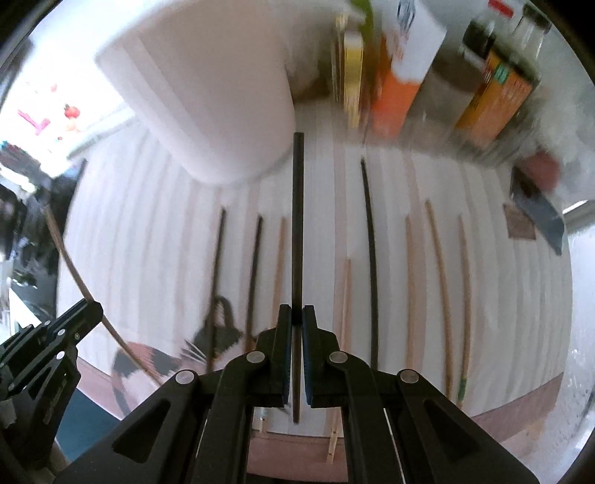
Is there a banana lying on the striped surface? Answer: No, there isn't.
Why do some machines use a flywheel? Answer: A flywheel stores rotational energy and helps keep a machine's speed steady.
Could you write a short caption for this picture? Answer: A robot gripper holds a dark stick above a striped surface scattered with other thin sticks.
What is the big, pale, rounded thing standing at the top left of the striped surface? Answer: It looks like a plain white container, wider at one end than the other.
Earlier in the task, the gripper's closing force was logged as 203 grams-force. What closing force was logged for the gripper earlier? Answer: 203 grams-force
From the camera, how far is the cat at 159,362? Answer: 0.182 metres
